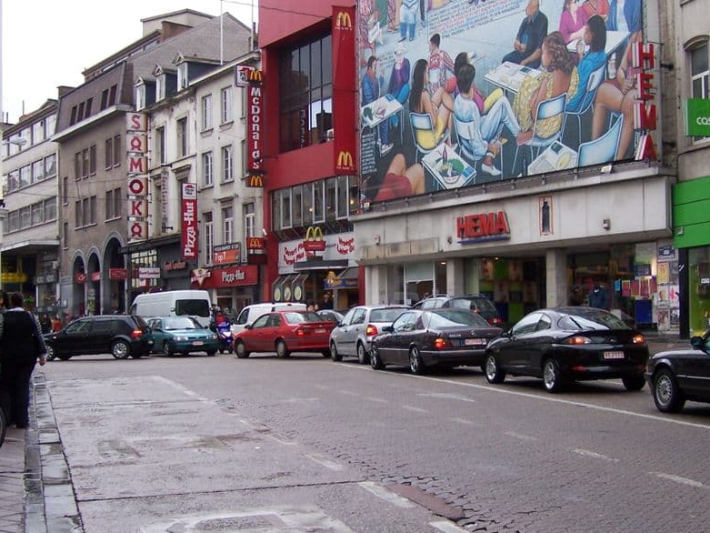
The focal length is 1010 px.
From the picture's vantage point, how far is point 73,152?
72.3m

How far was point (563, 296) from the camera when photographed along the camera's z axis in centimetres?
3171

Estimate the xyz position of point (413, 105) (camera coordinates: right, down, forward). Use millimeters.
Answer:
(2144, -5936, 37513)

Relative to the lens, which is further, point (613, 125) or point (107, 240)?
point (107, 240)

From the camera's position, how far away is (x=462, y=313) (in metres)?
21.6

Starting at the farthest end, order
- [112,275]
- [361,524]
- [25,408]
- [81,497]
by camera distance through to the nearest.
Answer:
1. [112,275]
2. [25,408]
3. [81,497]
4. [361,524]

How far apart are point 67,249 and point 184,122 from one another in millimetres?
21038

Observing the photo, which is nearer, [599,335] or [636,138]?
[599,335]

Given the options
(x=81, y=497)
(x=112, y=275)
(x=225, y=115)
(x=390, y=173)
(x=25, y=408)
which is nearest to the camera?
(x=81, y=497)

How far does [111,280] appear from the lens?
67.0 metres

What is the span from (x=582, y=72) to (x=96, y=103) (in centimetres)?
4730

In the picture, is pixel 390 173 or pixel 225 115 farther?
pixel 225 115

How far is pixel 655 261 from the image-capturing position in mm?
27995

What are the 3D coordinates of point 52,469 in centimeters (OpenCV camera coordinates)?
(-298, 200, 988)

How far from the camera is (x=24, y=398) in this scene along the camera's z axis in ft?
42.6

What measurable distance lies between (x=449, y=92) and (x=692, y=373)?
922 inches

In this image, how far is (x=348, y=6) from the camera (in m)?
41.8

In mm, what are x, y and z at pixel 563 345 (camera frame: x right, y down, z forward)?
(3442, 1301, 16666)

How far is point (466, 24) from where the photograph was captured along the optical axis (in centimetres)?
3437

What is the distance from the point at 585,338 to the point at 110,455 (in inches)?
343

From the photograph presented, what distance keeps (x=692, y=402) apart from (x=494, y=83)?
19.6m

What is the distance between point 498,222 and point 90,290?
4344 centimetres

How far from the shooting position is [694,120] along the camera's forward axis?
983 inches
